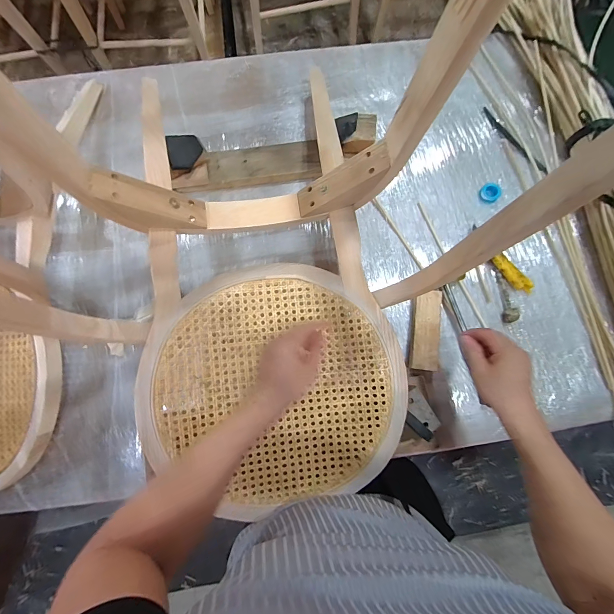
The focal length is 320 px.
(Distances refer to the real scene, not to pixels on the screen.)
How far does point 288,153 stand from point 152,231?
37.8cm

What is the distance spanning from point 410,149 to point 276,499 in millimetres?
601

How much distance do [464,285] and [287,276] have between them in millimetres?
385

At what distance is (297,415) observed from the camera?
0.560 m

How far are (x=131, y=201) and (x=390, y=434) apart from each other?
56.4cm

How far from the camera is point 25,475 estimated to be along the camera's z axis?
598 millimetres

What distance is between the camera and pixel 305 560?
0.846 ft

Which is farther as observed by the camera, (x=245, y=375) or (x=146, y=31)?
(x=146, y=31)

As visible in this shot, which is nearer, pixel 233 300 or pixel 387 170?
pixel 387 170

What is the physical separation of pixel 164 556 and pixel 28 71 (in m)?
2.448

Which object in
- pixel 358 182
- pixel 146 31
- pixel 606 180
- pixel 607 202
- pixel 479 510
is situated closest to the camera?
pixel 606 180

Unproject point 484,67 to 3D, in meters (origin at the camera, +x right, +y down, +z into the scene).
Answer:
(0.461, -0.622, 0.827)

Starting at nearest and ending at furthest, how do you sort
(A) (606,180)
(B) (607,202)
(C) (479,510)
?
(A) (606,180), (B) (607,202), (C) (479,510)

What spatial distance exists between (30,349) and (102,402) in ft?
0.518

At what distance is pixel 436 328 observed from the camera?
0.641m

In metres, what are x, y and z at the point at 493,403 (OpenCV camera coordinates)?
(0.267, 0.138, 0.455)

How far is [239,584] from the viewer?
235 mm

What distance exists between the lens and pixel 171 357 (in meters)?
0.523

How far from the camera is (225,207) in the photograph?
596mm

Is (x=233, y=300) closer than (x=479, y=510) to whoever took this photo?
Yes

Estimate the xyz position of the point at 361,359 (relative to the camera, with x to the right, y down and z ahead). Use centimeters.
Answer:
(9.6, 9.3, 55.8)

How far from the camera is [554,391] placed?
651 mm

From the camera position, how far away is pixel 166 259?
545 millimetres
